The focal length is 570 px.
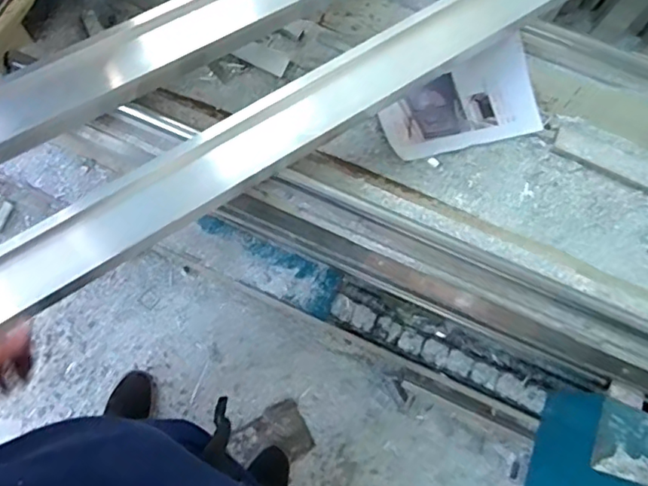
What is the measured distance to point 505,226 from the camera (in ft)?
3.407

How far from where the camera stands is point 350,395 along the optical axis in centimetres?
147.0

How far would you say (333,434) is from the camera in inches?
56.86

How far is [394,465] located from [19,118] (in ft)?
3.721

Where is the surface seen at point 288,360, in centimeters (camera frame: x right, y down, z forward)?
(-9.5, 28.0, 145.1)

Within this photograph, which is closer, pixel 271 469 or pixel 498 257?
pixel 498 257

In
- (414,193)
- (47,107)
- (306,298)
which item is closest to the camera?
(47,107)

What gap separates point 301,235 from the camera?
3.277 feet

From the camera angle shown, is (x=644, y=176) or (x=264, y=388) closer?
(x=644, y=176)

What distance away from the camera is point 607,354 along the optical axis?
98.3 cm

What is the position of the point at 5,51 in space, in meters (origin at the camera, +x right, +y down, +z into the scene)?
(-0.524, -0.312, 0.841)

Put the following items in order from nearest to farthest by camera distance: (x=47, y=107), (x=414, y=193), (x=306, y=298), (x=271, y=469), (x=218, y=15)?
(x=47, y=107) → (x=218, y=15) → (x=414, y=193) → (x=306, y=298) → (x=271, y=469)

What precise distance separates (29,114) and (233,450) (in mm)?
929

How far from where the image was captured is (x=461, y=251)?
948 millimetres

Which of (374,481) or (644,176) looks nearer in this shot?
(644,176)

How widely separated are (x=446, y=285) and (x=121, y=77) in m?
0.619

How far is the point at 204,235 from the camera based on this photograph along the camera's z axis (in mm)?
1165

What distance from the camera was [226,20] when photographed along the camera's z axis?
879 millimetres

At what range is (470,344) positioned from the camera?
119.5 cm

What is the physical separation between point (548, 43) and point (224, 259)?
0.738 metres

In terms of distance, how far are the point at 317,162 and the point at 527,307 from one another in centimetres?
40.0

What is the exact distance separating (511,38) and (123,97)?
70.4cm

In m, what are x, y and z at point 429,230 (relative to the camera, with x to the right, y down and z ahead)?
(0.163, -0.025, 0.944)
